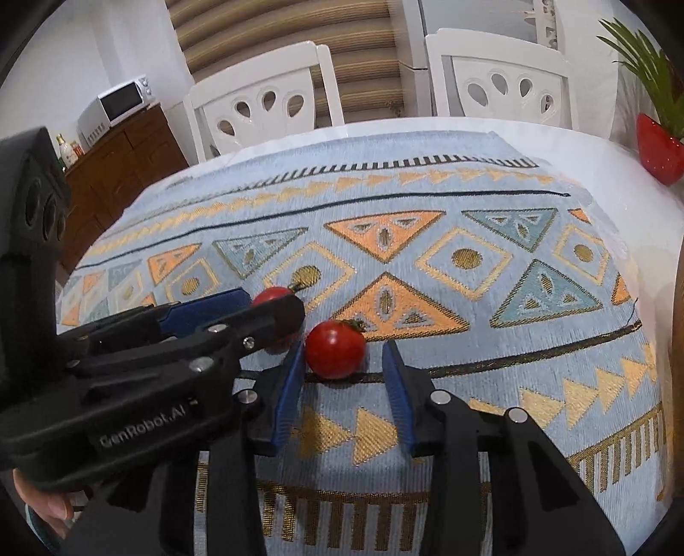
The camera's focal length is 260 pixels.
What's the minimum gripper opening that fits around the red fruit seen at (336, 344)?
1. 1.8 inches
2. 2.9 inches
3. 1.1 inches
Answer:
3
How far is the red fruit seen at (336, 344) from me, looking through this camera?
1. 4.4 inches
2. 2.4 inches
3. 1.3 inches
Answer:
1
